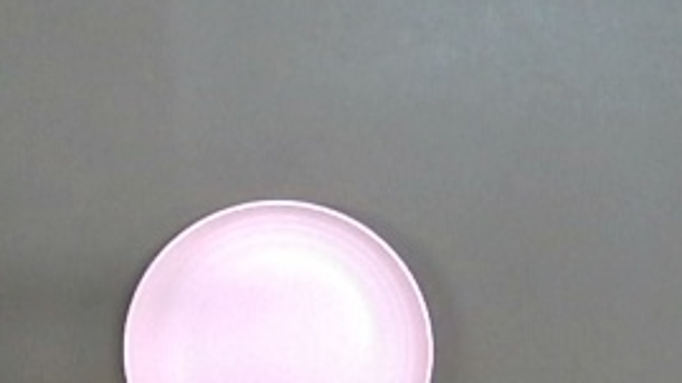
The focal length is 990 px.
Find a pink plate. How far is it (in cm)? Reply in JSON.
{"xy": [275, 320], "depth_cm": 64.3}
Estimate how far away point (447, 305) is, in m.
0.65
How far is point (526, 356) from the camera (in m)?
0.66
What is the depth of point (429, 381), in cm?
66.1
